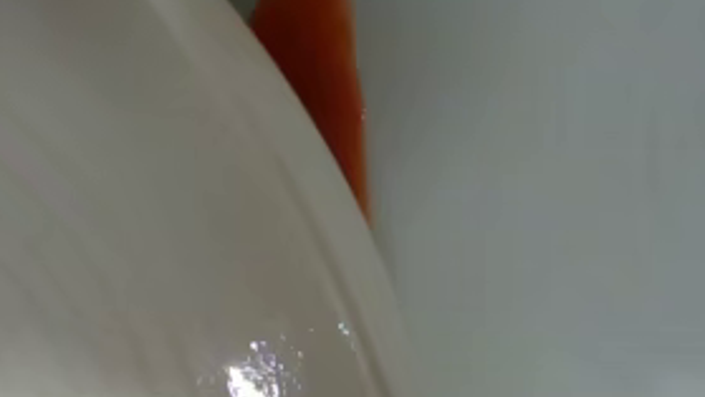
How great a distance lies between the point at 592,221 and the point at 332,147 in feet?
0.116

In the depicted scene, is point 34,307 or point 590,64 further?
point 34,307

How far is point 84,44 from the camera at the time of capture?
105mm

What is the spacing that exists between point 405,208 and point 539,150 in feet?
0.066

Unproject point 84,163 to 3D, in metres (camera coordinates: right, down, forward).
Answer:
(-0.034, -0.005, 0.109)

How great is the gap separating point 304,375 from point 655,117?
5.5 centimetres

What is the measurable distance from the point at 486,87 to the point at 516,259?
0.024 meters

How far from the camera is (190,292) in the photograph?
109 mm

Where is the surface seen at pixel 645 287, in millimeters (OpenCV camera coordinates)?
(39, 12, 104)

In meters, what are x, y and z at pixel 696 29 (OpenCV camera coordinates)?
(0.039, -0.019, 0.090)

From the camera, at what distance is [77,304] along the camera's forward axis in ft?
0.381

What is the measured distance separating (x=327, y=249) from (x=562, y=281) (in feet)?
0.104

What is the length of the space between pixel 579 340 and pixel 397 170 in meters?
0.034

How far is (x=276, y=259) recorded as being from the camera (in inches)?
4.15

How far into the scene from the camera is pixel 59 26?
10.5 cm

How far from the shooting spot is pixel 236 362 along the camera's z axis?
0.110m

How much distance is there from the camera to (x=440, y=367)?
4.68 inches

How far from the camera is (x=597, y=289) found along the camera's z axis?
0.351 ft

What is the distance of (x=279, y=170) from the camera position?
0.103 meters
